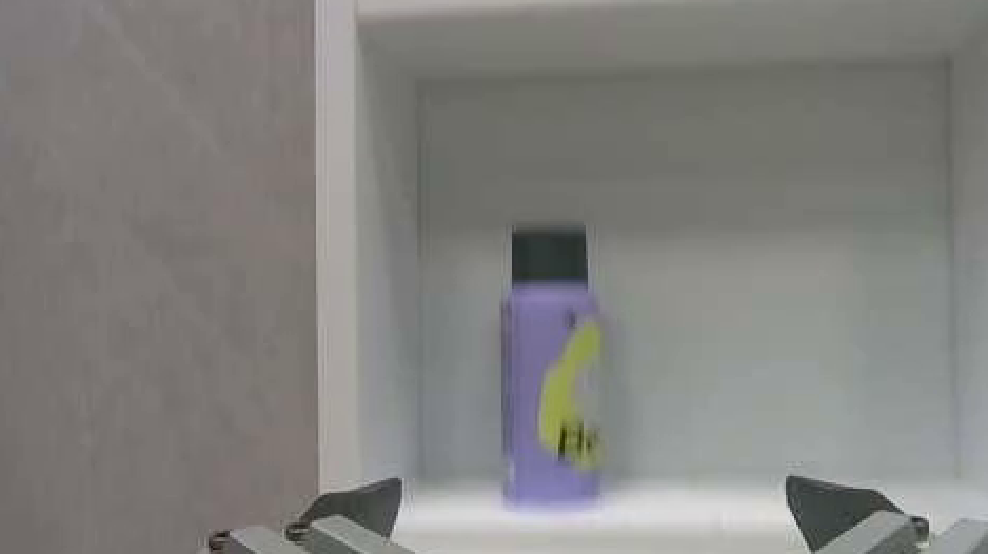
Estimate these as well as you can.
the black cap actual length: 2.9 centimetres.
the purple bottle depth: 32.2 centimetres.
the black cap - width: 2.1 centimetres.
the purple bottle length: 10.8 centimetres.
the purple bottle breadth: 3.8 centimetres.
